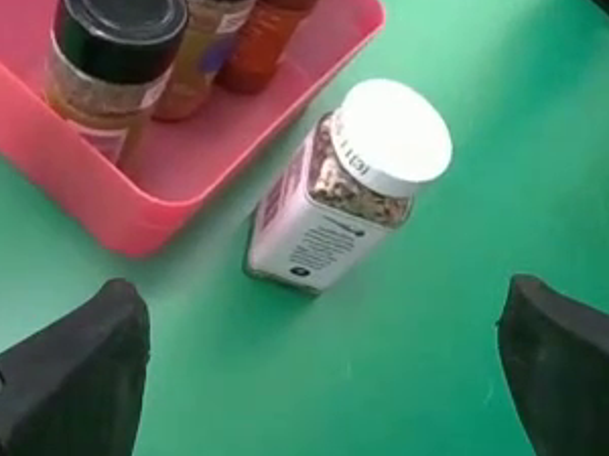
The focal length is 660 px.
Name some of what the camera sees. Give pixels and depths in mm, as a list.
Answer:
- pink tray (25, 112): 242 mm
- white-capped jar (344, 191): 243 mm

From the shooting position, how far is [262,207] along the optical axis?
309mm

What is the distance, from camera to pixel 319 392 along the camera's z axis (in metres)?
0.303

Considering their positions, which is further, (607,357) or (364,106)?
(364,106)

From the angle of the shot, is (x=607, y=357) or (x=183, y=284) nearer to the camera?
(x=607, y=357)

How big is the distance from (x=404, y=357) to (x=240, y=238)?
0.100 meters

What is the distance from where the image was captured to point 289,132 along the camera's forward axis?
1.206ft

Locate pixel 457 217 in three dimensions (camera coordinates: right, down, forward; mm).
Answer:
(89, -6, 391)

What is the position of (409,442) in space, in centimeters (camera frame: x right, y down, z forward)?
(4.7, 9.9, 31.1)

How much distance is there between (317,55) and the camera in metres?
0.374

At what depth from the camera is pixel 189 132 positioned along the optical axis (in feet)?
1.093

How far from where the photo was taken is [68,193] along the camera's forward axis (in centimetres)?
27.0

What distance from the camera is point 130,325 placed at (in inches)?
3.55

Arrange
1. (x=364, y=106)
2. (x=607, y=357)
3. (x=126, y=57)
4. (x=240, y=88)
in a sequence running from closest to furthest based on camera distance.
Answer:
(x=607, y=357) < (x=126, y=57) < (x=364, y=106) < (x=240, y=88)

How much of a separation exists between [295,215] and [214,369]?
0.079 meters

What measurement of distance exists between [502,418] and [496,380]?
19 mm

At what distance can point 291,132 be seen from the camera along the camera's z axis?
1.208ft

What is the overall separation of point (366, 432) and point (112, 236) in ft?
0.471
